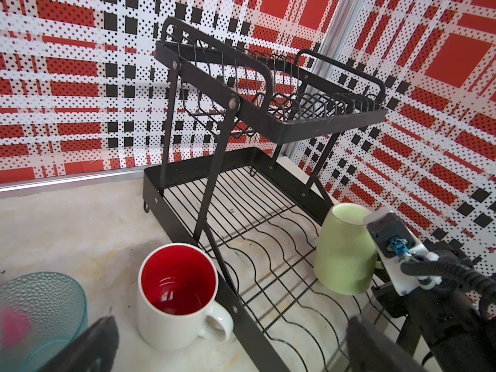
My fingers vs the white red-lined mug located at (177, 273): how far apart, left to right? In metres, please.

0.067 m to the left, more or less.

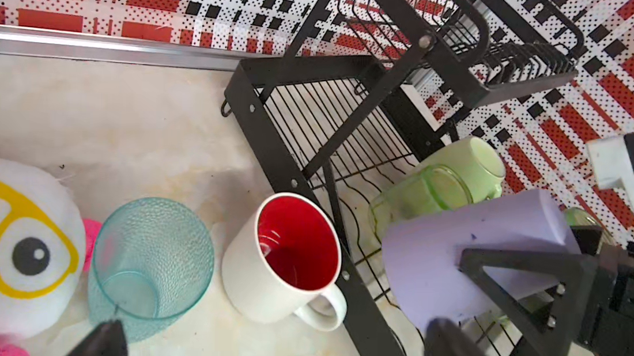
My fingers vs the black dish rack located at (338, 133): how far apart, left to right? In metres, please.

0.059 m to the right, more or less.

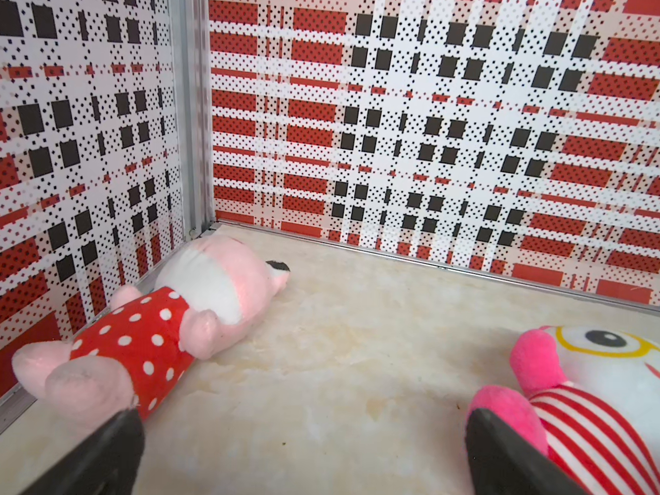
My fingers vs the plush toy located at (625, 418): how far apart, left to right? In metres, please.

0.190 m to the right, more or less.

